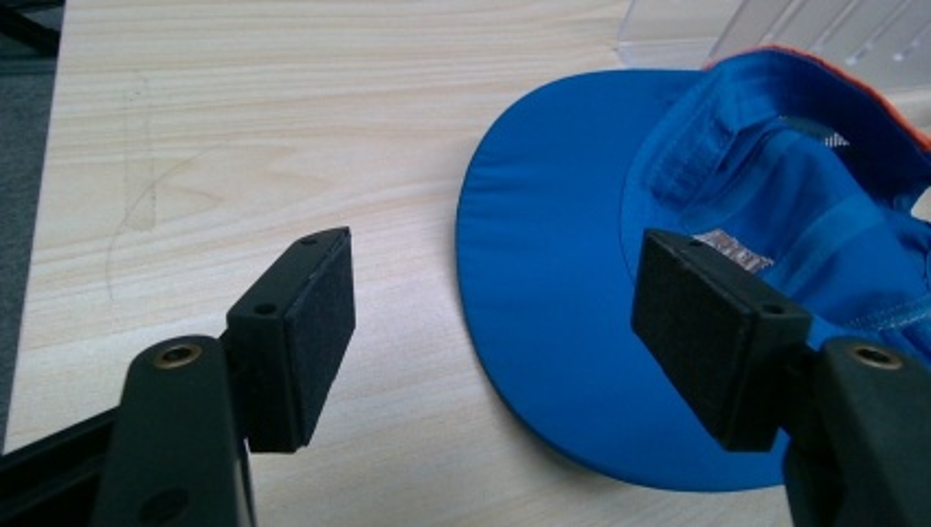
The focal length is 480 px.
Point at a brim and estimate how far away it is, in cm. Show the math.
Pixel: (580, 380)
Edge pixels: (559, 82), (648, 483)
Size in pixels = √((648 - 559)² + (483 - 82)²) = 411 px
True size ≈ 14.5 cm
Depth = focal length · true size / size in pixels = 480 · 14.5 / 411 = 16.9 cm
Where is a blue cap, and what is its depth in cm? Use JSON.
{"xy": [752, 154], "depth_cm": 21.4}
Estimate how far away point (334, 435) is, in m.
0.144
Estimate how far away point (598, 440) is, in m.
0.144
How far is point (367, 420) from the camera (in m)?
0.148
